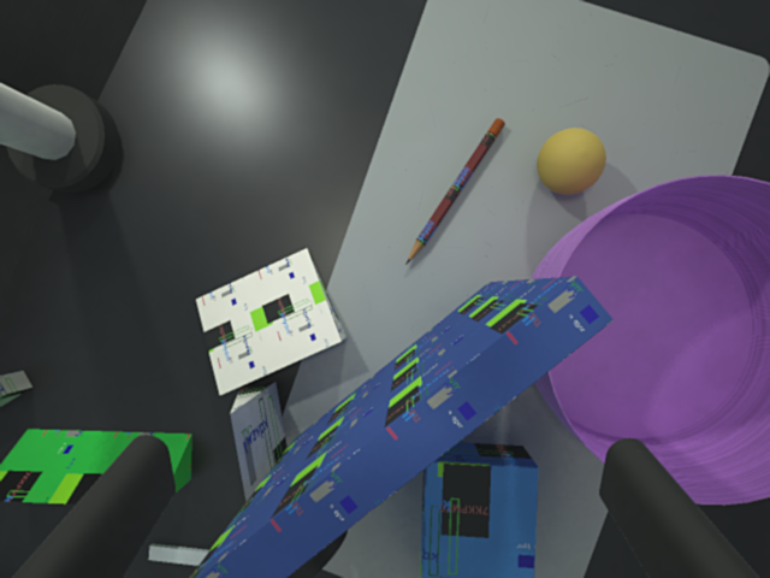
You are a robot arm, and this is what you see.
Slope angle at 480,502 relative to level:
0°
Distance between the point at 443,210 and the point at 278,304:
6in
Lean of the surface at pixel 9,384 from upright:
0°
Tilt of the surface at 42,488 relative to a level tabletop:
51°
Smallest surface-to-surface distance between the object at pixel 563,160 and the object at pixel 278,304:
8in
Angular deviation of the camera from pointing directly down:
3°
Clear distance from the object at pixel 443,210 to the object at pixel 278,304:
3in
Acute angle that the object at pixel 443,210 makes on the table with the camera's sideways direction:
56°
